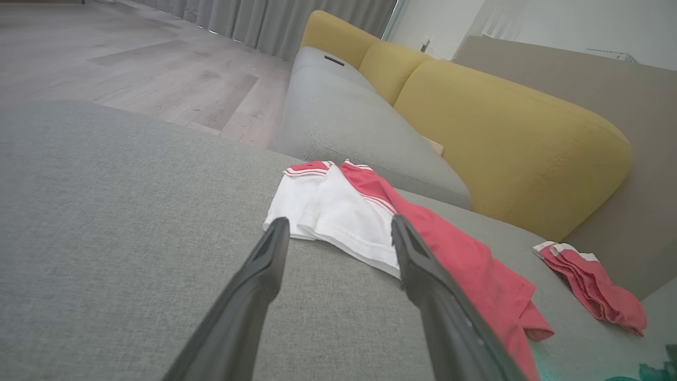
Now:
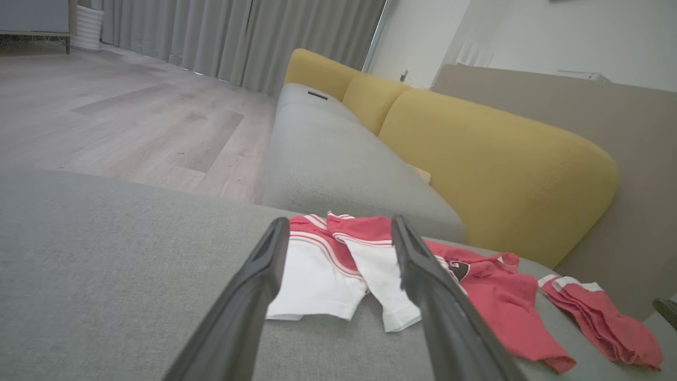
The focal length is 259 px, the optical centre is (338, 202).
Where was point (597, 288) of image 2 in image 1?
[594, 258]
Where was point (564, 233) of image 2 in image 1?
[569, 210]
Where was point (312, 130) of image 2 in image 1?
[328, 93]
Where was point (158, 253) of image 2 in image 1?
[190, 175]
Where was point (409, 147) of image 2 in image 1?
[423, 119]
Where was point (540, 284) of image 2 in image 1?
[538, 249]
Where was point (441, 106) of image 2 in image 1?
[461, 78]
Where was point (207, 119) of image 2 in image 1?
[221, 79]
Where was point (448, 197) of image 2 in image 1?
[458, 169]
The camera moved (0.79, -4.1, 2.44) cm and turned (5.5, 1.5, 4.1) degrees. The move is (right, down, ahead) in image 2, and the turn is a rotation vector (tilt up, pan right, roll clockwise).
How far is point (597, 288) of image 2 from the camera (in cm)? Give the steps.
Same point in image 1: (594, 258)
Lens distortion: too large to triangulate
Depth by eye ≈ 46.2 cm
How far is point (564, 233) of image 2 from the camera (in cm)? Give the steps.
Same point in image 1: (569, 210)
Lens distortion: too large to triangulate
Depth by eye ≈ 72.4 cm
